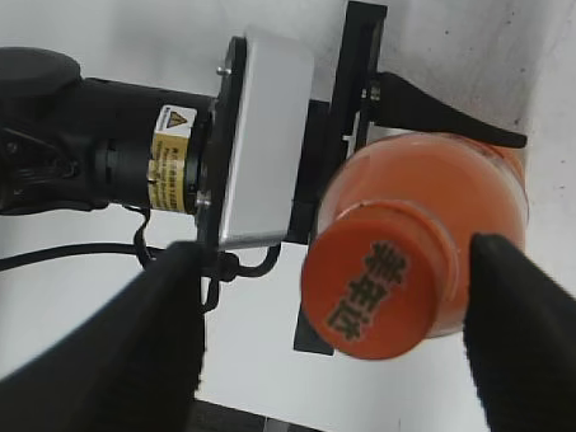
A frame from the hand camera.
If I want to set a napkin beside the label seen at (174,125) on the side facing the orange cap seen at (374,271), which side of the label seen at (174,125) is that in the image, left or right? right
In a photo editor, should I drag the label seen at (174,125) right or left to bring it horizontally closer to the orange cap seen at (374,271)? right
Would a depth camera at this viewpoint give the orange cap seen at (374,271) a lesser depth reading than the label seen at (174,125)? yes
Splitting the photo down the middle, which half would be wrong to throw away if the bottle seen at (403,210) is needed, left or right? right
